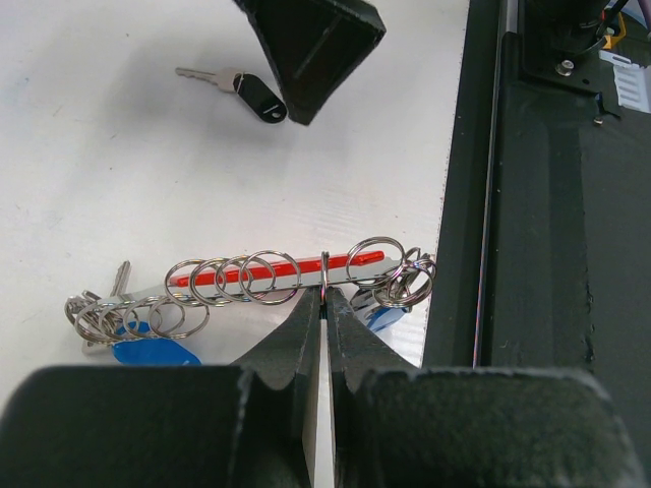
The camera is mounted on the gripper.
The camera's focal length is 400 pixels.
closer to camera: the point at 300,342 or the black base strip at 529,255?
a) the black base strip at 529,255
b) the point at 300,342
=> b)
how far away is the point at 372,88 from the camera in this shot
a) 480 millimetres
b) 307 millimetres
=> b)
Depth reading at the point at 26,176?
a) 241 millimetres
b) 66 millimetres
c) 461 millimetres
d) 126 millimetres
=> a)
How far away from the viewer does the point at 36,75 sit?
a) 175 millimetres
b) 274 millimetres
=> b)
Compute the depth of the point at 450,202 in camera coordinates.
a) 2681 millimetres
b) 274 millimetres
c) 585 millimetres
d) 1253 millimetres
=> b)
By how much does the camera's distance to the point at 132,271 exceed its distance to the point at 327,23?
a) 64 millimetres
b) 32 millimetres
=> b)
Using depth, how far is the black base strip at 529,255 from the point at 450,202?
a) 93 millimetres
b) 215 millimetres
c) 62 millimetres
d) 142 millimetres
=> c)
